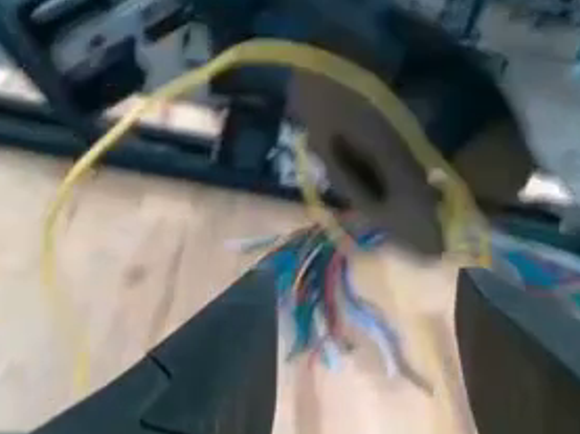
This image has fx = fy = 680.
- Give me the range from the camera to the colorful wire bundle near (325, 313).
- About 496 mm.
